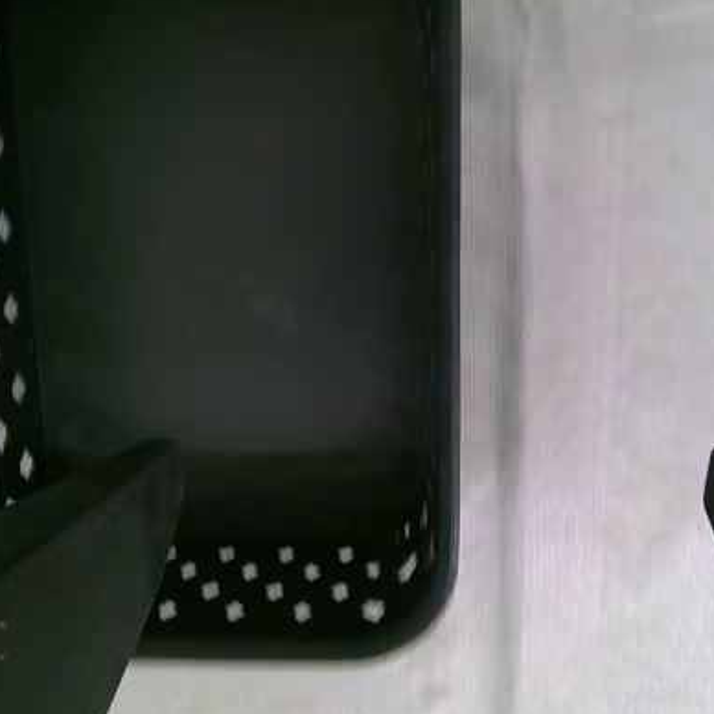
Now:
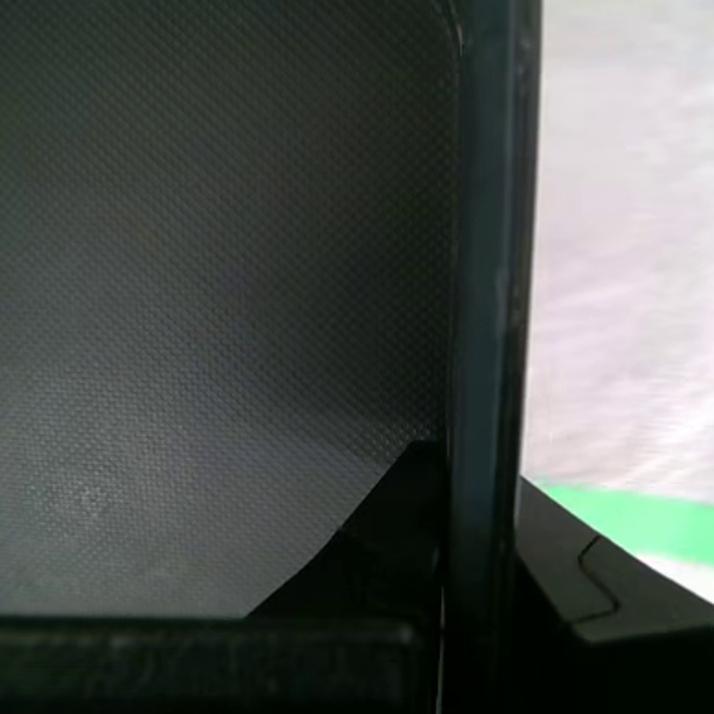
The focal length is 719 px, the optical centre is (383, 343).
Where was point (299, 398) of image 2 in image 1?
out of view
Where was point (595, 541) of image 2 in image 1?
on the gripper
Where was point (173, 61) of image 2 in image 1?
out of view
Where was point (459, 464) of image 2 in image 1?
on the gripper
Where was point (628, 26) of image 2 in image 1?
out of view
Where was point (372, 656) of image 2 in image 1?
on the gripper
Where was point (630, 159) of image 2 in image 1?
out of view
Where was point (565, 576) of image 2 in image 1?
on the gripper
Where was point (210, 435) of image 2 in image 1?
out of view
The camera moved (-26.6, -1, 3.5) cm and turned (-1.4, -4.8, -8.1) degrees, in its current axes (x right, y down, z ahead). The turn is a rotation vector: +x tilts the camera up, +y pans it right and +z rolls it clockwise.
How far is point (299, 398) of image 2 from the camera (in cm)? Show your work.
Match in image 1: out of view, so can't triangulate
Estimated depth ≈ 14.8 cm
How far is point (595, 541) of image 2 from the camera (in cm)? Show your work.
Match in image 1: it moves with the camera, so can't triangulate
Estimated depth ≈ 7.3 cm
